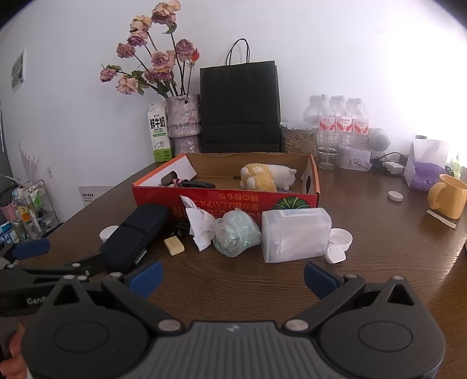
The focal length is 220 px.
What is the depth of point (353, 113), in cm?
60.2
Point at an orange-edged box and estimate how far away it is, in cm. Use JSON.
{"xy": [219, 170], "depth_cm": 56.5}
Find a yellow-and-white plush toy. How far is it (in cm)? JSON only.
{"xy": [258, 177], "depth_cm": 40.3}
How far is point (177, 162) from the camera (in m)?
0.53
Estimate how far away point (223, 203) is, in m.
0.34
